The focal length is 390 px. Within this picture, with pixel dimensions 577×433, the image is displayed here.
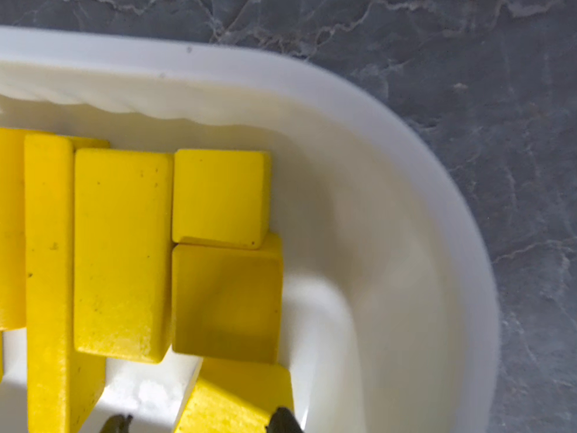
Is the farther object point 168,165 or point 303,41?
point 303,41

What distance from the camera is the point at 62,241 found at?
102 mm

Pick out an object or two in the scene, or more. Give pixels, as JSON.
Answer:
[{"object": "white tray", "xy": [66, 52]}]

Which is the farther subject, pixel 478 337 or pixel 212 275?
pixel 212 275

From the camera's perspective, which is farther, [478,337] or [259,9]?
[259,9]

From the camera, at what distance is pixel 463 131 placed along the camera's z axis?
0.445ft

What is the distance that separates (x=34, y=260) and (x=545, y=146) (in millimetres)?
154

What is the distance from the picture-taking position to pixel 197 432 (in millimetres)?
109

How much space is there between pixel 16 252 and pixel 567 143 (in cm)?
16.6

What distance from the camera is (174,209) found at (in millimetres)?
106

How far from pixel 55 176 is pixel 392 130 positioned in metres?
0.086

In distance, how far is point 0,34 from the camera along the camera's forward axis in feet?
0.206

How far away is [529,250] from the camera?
14.1 centimetres

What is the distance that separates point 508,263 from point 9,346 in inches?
7.07

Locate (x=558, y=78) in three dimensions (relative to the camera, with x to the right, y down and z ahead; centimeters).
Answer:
(7.4, -3.7, 13.5)

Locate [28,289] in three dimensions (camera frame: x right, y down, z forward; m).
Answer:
(-0.078, 0.020, 0.103)

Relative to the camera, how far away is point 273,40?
0.425 ft

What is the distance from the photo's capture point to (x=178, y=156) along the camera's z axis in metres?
0.104
